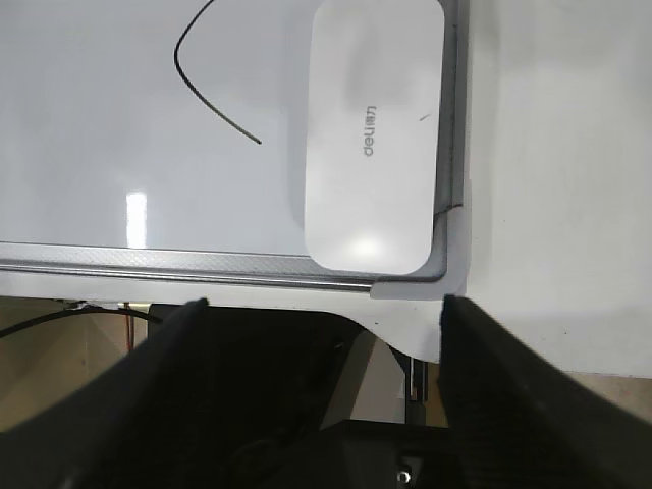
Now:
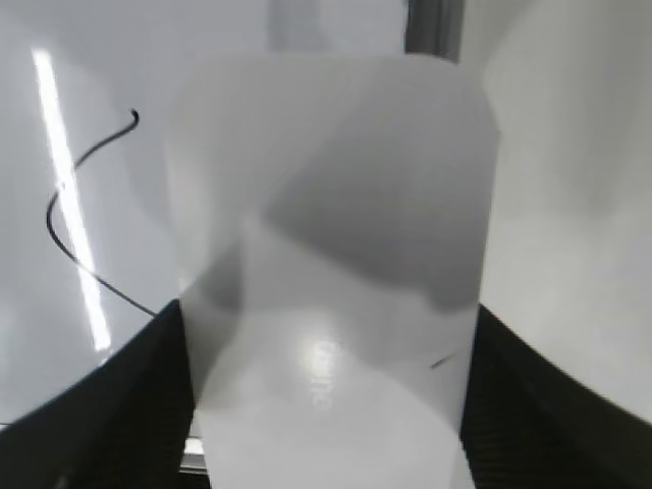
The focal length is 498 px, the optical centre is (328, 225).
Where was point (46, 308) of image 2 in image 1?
[159, 137]
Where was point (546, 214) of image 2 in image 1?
[550, 39]
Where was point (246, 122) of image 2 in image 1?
out of view
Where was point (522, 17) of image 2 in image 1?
out of view
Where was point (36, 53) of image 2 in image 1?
out of view
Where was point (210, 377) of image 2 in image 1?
out of view
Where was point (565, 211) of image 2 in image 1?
[565, 35]
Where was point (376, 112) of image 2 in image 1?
out of view
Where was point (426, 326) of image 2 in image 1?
out of view
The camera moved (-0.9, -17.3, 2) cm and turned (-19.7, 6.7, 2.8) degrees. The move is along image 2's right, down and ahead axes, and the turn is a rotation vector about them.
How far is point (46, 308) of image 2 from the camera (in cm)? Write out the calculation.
Match in image 1: (159, 137)
Lens distortion: small
With the camera's turn undone = (159, 137) rotated by (19.7, -6.7, -2.8) degrees = (52, -58)
Disparity in y = -58 − 308 = -366 px
Pixels from centre = -58 − 225 = -283 px
Depth = (focal length × move down − pixels from centre × move ahead) ÷ disparity = (498 × (-17.3) − (-283) × 2) ÷ (-366) = (-8615.4 − (-566)) ÷ (-366) = -8049.4 ÷ (-366) = 22.0 cm
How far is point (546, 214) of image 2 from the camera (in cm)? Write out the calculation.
Match in image 1: (550, 39)
Lens distortion: small
With the camera's turn undone = (550, 39) rotated by (19.7, -6.7, -2.8) degrees = (508, -191)
Disparity in y = -191 − 214 = -405 px
Pixels from centre = -191 − 225 = -416 px
Depth = (focal length × move down − pixels from centre × move ahead) ÷ disparity = (498 × (-17.3) − (-416) × 2) ÷ (-405) = (-8615.4 − (-832)) ÷ (-405) = -7783.4 ÷ (-405) = 19.2 cm
